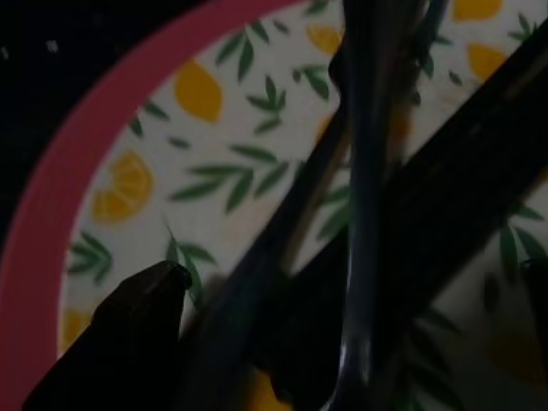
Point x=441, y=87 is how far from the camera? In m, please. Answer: I'd estimate 0.159 meters.
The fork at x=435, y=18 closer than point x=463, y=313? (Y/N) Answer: N
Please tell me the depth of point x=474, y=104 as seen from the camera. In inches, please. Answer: Maybe 5.7 inches.
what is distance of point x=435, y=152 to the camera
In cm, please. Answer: Close to 14.0 centimeters.
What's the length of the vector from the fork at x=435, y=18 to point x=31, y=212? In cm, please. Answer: Around 12.4 centimeters, point to point.
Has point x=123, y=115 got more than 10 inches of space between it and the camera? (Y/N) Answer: N
